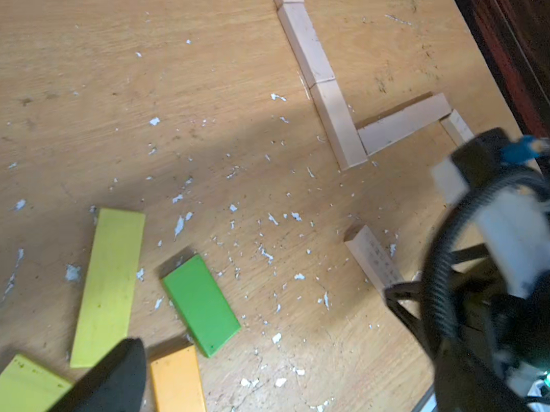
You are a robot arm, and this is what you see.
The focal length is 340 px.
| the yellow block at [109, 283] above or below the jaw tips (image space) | above |
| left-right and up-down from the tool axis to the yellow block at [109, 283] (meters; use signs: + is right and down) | (-0.110, 0.076) |
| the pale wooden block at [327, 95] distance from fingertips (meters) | 0.294 |
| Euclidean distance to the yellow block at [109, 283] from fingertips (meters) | 0.167 |
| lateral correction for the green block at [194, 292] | left |
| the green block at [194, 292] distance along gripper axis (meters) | 0.113 |
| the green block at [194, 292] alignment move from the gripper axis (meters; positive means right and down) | (-0.061, 0.098) |
